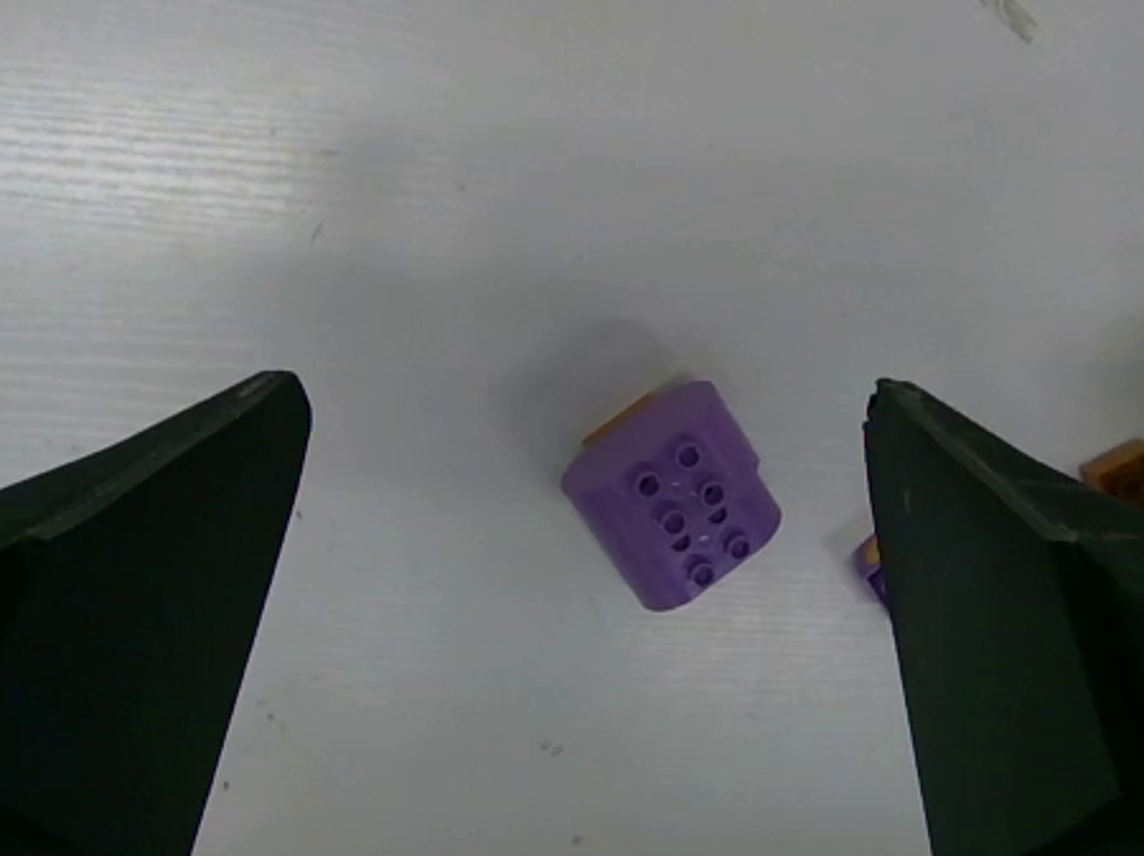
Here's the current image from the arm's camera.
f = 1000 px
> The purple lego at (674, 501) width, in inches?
2
